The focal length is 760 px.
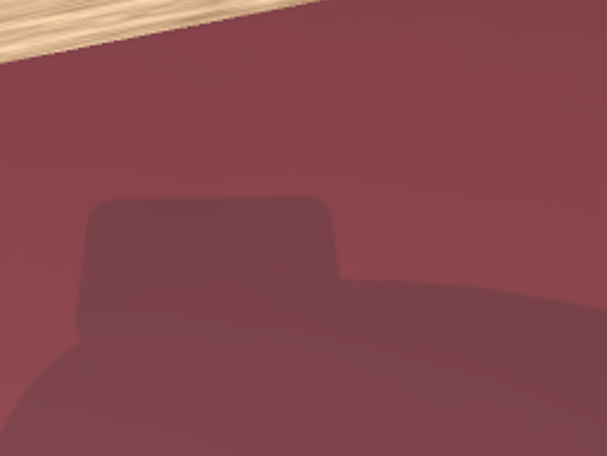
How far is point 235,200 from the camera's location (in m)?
0.231

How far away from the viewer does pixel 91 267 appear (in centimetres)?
21.6

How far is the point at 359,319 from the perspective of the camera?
19.5cm

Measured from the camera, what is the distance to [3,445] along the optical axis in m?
0.175

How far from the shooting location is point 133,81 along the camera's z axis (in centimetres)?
28.1

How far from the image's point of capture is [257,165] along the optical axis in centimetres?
24.2
